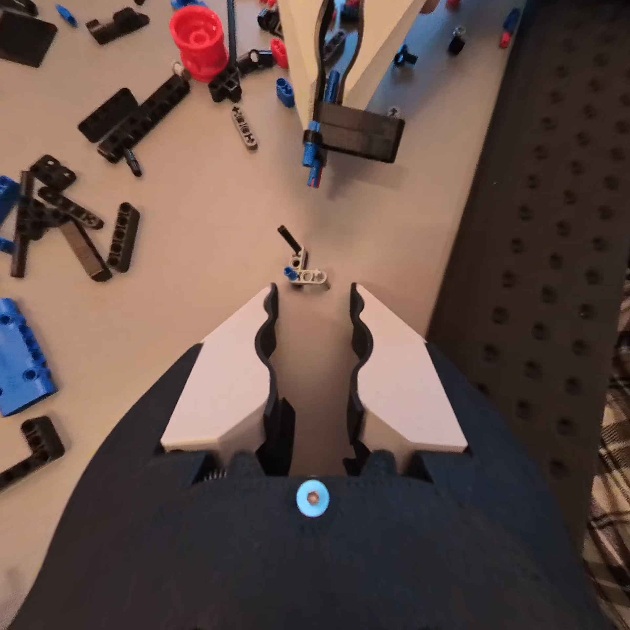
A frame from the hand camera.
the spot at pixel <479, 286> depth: 146 mm
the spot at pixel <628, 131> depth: 168 mm
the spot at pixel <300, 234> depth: 162 mm
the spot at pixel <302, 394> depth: 147 mm
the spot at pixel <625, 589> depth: 172 mm
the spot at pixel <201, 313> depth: 150 mm
